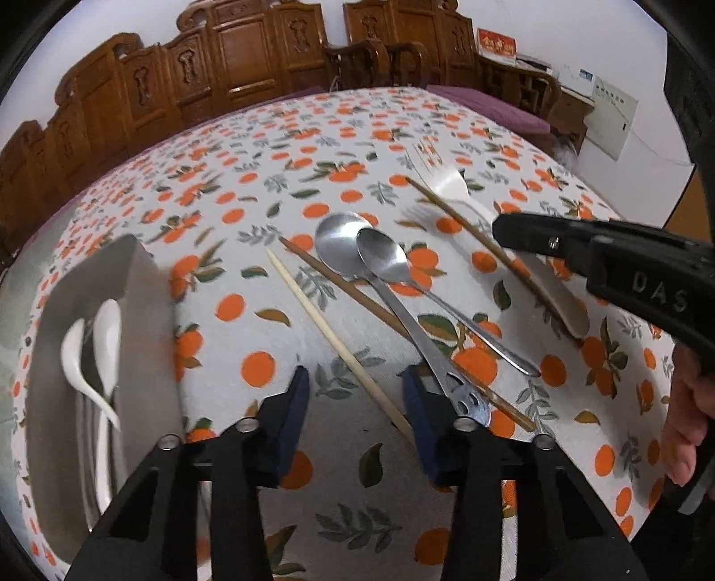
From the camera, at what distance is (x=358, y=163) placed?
0.262m

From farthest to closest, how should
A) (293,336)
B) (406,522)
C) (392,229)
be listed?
(392,229) → (293,336) → (406,522)

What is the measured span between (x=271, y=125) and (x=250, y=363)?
400 millimetres

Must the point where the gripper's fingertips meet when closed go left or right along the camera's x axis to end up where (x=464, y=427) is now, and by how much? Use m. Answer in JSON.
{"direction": "right", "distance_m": 0.033}

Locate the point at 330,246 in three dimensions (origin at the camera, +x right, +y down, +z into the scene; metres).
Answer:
(-0.017, -0.036, 0.172)

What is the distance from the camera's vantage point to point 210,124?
42.8 cm

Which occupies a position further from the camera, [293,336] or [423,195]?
[423,195]

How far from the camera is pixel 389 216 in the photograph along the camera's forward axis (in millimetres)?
208

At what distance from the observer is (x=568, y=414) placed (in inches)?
4.52

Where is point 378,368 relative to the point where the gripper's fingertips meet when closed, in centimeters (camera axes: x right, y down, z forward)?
(1.2, -0.2, 1.0)

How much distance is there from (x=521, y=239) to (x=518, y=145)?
0.340 metres

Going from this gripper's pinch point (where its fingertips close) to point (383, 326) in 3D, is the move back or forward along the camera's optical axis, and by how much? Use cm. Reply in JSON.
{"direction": "forward", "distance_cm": 2.3}

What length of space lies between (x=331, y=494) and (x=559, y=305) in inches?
5.56

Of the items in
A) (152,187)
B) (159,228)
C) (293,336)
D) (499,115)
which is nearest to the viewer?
(293,336)

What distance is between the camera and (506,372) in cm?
13.4

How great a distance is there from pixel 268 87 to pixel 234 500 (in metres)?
1.266

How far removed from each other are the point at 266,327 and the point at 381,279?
0.248 feet

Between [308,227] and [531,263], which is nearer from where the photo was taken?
[531,263]

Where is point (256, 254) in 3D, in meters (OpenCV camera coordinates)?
(-0.073, -0.036, 0.190)

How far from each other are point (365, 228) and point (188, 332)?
13.6 centimetres

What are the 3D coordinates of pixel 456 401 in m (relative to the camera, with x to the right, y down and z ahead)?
(0.050, 0.049, 0.126)

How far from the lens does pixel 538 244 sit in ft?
0.333

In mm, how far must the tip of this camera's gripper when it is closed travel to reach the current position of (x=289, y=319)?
55

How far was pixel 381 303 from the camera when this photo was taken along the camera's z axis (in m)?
0.162

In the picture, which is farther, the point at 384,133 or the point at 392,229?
the point at 384,133

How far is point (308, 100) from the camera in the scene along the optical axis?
45.0 cm

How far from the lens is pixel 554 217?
9.7 centimetres
